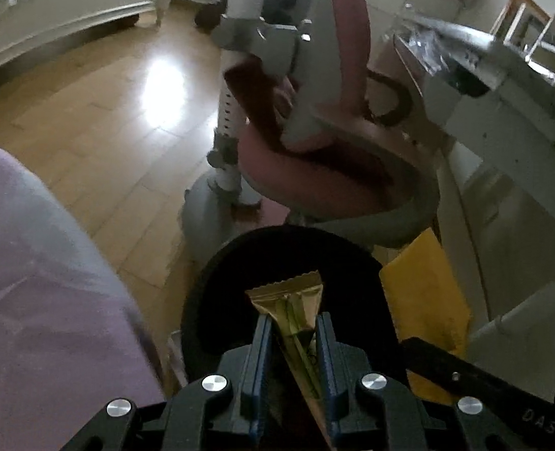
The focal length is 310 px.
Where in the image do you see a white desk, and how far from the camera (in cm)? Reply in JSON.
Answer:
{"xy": [530, 111], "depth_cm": 22.6}

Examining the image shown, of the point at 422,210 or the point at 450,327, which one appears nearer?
the point at 450,327

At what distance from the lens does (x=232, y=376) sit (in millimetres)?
82

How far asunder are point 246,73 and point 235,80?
0.85 inches

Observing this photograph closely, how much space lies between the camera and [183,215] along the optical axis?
2.715 ft

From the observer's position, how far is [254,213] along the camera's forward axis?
85.1 cm

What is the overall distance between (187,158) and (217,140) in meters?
0.45

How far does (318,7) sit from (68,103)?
127.5 cm

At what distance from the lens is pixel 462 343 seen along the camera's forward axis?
169 mm

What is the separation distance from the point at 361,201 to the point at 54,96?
1469mm

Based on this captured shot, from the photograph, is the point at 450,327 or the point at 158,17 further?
the point at 158,17

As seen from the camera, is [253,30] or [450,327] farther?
[253,30]

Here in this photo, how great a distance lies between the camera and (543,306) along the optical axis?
0.38 m

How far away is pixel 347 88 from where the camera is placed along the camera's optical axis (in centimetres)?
41.3

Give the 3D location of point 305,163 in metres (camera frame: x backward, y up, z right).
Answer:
(-0.547, 0.109, 0.049)

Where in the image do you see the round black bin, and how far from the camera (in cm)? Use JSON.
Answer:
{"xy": [220, 294], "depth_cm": 32.0}

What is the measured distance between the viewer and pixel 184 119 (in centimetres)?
129.3

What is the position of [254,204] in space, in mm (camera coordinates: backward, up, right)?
(-851, 57, -63)

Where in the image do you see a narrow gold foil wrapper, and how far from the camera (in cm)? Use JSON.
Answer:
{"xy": [297, 314], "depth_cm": 12.2}

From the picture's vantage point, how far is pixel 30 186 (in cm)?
15.5

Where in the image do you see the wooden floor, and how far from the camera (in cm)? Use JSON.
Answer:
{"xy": [98, 111], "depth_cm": 114.5}
